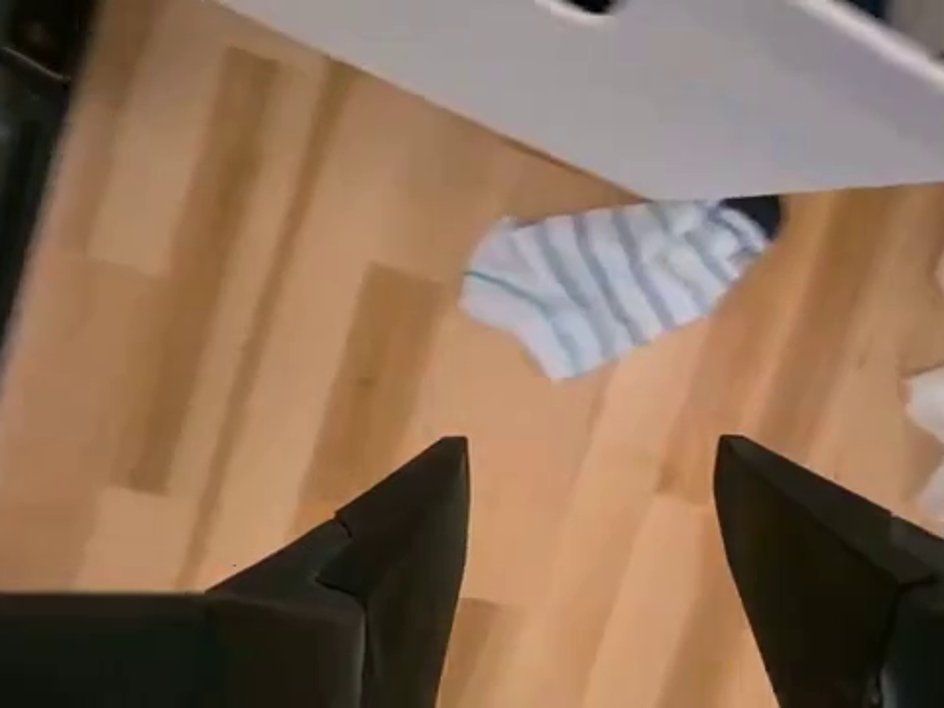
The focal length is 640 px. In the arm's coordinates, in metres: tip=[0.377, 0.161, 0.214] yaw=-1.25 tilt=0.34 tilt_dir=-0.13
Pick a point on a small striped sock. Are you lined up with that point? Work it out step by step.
Small striped sock: pixel (618, 286)
Going straight down, the gripper lands at: (486, 371)
Error right in the image: about 0.063 m
Error up in the image: about 0.041 m
Image right, in the arm's axes = (cos(yaw), sin(yaw)) = (cos(-1.25), sin(-1.25)) = (0.315, -0.949)
Image up, in the arm's axes = (-sin(yaw), cos(yaw)) = (0.949, 0.315)
Move = error right * image right + error up * image up = 0.063 * (0.315, -0.949) + 0.041 * (0.949, 0.315) = (0.059, -0.047) m
New position = tip + move = (0.377, 0.161) + (0.059, -0.047) = (0.436, 0.114) m
Length of the move = sqrt(0.059^2 + (-0.047)^2) = 0.075 m
Lined up (within 0.02 m)? 0.075 >= 0.02, so no
